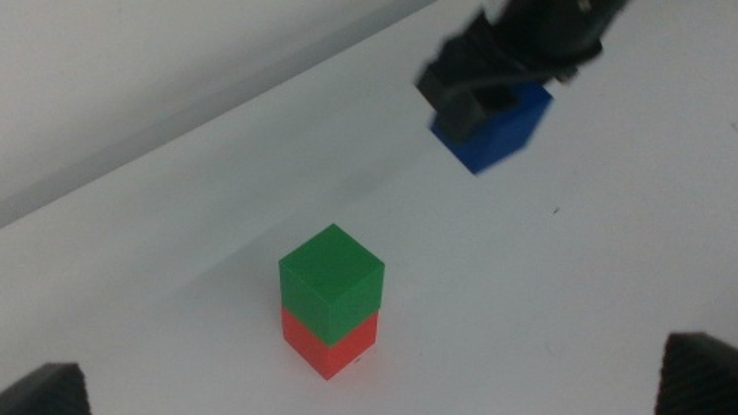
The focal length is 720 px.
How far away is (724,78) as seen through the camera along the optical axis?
0.76m

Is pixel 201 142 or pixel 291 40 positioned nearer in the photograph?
pixel 201 142

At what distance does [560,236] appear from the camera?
606mm

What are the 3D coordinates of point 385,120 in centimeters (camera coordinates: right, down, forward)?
(1.6, -8.5, 70.5)

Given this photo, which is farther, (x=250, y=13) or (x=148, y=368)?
(x=250, y=13)

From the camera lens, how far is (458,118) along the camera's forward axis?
1.312ft

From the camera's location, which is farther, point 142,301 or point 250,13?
point 250,13

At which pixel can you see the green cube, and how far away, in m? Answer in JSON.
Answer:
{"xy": [334, 275], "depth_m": 0.447}

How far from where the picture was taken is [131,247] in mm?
588

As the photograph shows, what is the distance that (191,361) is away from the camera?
512mm

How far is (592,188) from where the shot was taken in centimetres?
64.5

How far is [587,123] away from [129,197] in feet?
1.42

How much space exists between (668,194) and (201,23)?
45.3 cm

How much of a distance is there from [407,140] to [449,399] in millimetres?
271

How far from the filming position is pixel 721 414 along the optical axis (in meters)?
0.10

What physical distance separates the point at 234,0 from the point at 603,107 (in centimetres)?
37.4

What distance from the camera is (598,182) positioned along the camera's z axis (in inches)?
25.59

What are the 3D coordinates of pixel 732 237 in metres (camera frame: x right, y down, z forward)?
(0.303, 0.026, 0.612)
